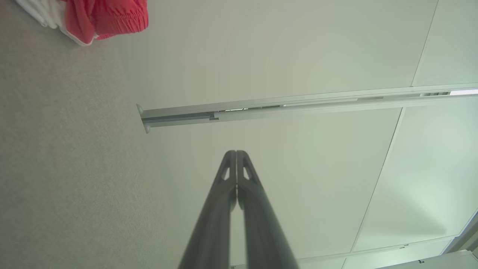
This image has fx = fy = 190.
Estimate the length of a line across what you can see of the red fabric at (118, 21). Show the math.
Physical size: about 7.8 cm
Endpoints: (65, 21), (148, 21)
Size in the image = 148 - 65 = 83 px
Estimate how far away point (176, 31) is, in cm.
52.2
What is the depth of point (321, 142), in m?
0.706
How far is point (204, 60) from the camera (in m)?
0.560
